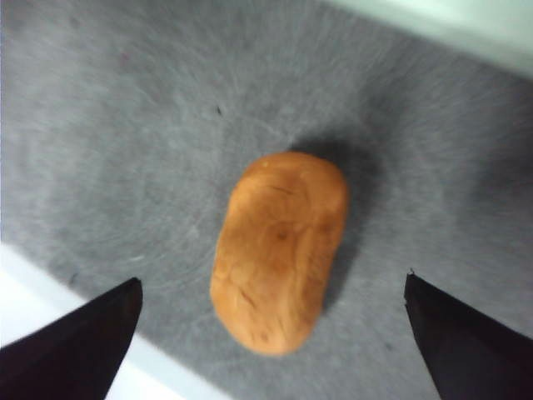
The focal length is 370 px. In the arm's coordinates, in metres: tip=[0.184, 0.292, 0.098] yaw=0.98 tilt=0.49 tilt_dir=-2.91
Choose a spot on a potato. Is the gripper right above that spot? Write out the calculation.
Potato: at (279, 251)
Where the gripper would land: (295, 274)
Error right in the picture ~ -0.007 m
Error up in the picture ~ 0.009 m
Picture right, in the arm's axes = (cos(yaw), sin(yaw)) = (cos(0.98), sin(0.98)) = (0.557, 0.830)
Picture up, in the arm's axes = (-sin(yaw), cos(yaw)) = (-0.830, 0.557)
Move = error right * picture right + error up * picture up = -0.007 * (0.557, 0.830) + 0.009 * (-0.830, 0.557) = (-0.011, -0.001) m
New position = tip + move = (0.184, 0.292) + (-0.011, -0.001) = (0.173, 0.291) m
Length of the move = sqrt((-0.011)**2 + (-0.001)**2) = 0.011 m
Lined up (within 0.02 m)? 0.011 < 0.02, so yes
